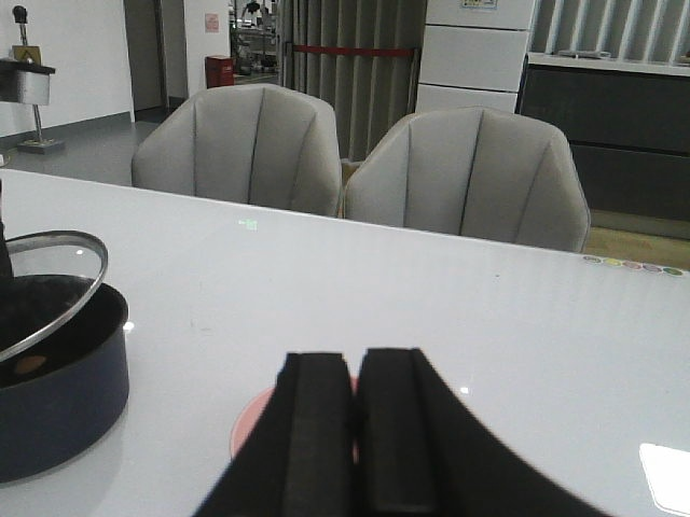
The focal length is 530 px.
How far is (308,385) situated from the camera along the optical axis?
0.101 metres

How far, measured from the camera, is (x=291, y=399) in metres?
0.096

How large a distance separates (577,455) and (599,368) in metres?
0.144

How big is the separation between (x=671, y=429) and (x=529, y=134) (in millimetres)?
741

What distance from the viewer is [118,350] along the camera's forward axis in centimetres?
41.7

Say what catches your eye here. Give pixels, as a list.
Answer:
- pink bowl (247, 427)

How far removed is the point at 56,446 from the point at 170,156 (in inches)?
36.03

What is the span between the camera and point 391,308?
647 mm

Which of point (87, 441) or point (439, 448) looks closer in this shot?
point (439, 448)

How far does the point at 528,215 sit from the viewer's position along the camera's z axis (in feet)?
3.520

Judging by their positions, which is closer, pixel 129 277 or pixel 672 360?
pixel 672 360

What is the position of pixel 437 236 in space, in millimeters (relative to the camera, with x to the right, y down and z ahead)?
(147, -17, 876)

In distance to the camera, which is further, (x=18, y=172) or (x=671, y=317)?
(x=18, y=172)

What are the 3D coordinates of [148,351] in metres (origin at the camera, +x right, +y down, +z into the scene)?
(-0.203, 0.106, 0.537)

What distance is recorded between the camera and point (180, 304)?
627mm

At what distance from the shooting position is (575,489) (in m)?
0.412

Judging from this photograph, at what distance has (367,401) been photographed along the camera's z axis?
99 mm

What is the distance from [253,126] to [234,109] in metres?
0.059
